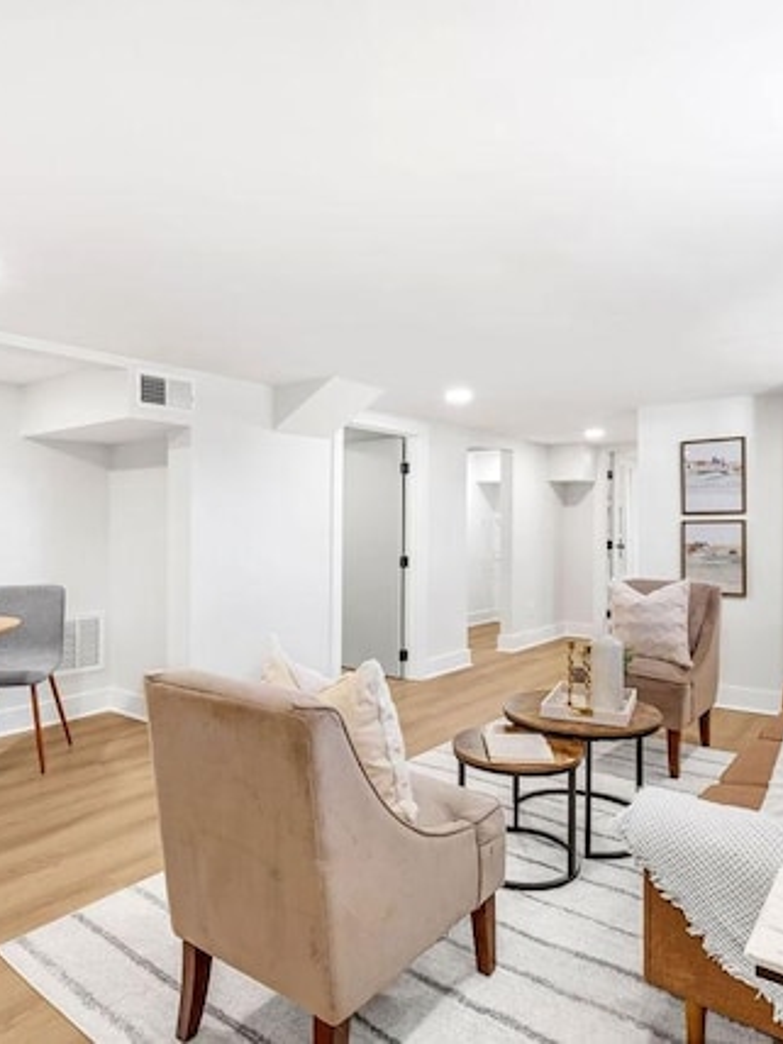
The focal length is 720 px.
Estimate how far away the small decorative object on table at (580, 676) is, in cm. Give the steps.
Opposite edges: (579, 638), (579, 714)
Real size: about 32.3 cm
Apparent size = 714 - 638 = 76 px
Depth = focal length * real size / apparent size = 720 * 32.3 / 76 = 306.0 cm
